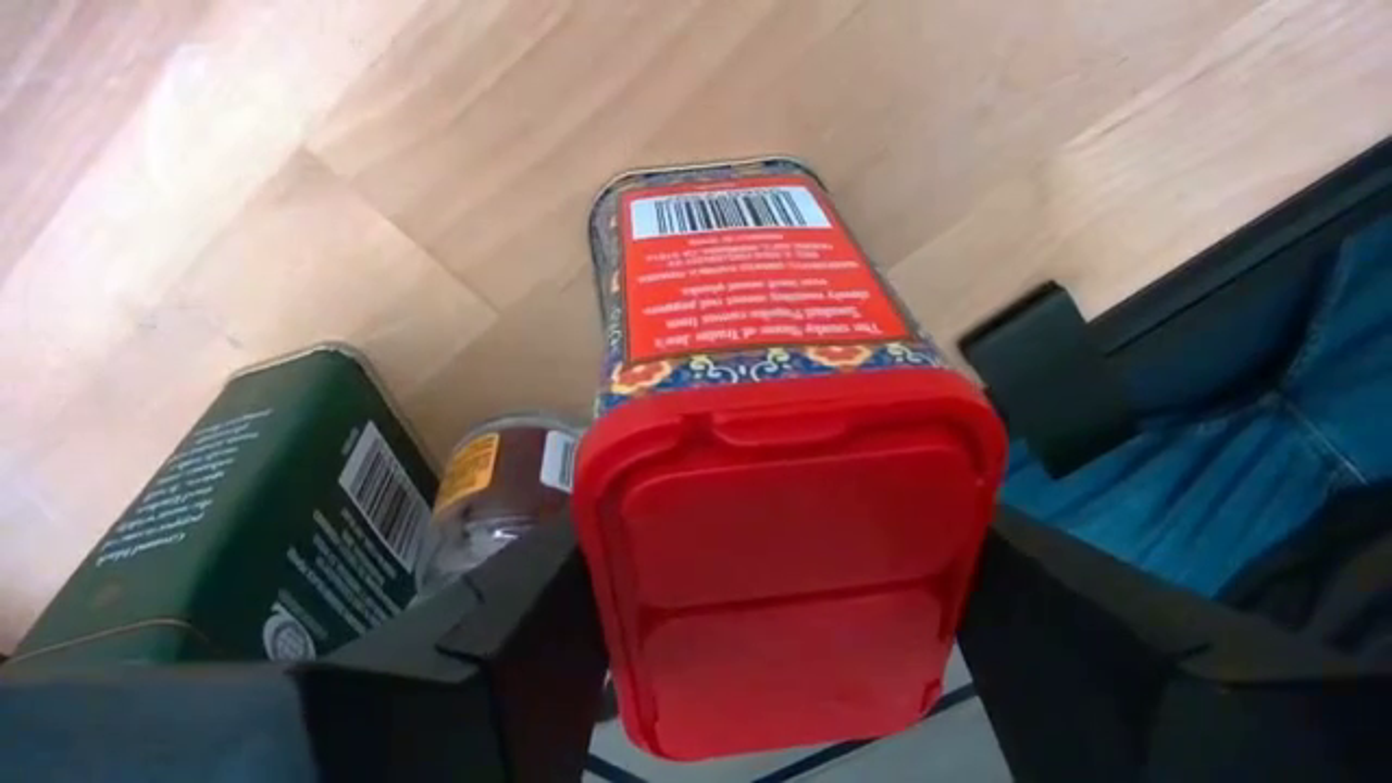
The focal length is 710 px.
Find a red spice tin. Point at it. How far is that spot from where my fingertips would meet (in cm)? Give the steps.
Where the fingertips would meet: pixel (767, 522), depth ≈ 11.0 cm
Red spice tin: pixel (794, 444), depth ≈ 7.1 cm
Ahead = object depth - fingertip depth = 7.1 - 11.0 = -3.9 cm
Right of the fingertips ≈ -0.1 cm
Down from the fingertips ≈ -1.4 cm
Distance = sqrt(ahead^2 + right^2 + down^2) = sqrt((-3.9)^2 + (-0.1)^2 + (-1.4)^2) = 4.1 cm
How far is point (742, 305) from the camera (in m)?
0.086
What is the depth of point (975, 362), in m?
0.160
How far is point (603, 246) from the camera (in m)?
0.113
